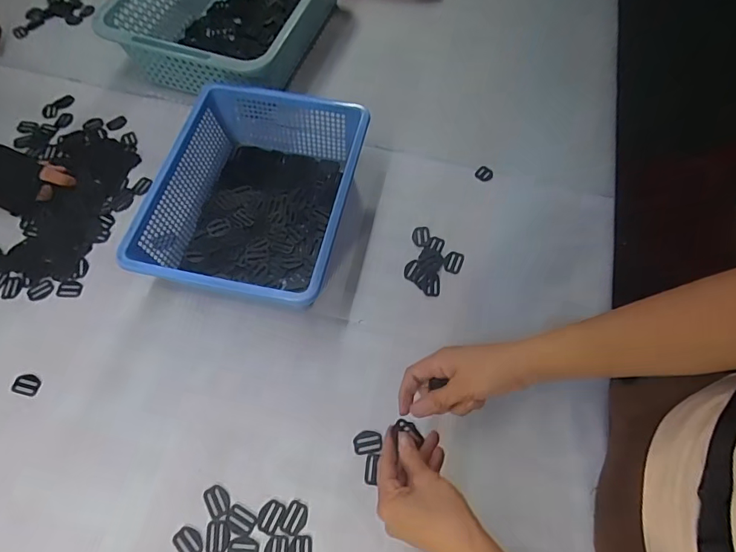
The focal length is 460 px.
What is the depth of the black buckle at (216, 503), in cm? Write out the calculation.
Endpoints: (212, 486), (223, 515)
Real size ≈ 3.5 cm
Apparent size = sqrt((223 - 212)^2 + (515 - 486)^2) = 31 px
Depth = focal length * real size / apparent size = 460 * 3.5 / 31 = 51.9 cm
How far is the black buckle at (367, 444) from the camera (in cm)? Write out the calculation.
Endpoints: (352, 442), (382, 442)
Real size ≈ 3.4 cm
Apparent size = 382 - 352 = 30 px
Depth = focal length * real size / apparent size = 460 * 3.4 / 30 = 52.1 cm
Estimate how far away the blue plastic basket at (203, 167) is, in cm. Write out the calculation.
Endpoints: (269, 89), (212, 290)
Real size ≈ 28.3 cm
Apparent size = sqrt((269 - 212)^2 + (290 - 89)^2) = 209 px
Depth = focal length * real size / apparent size = 460 * 28.3 / 209 = 62.3 cm
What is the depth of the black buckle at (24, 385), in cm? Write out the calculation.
Endpoints: (11, 385), (41, 385)
Real size ≈ 3.6 cm
Apparent size = 41 - 11 = 30 px
Depth = focal length * real size / apparent size = 460 * 3.6 / 30 = 55.2 cm
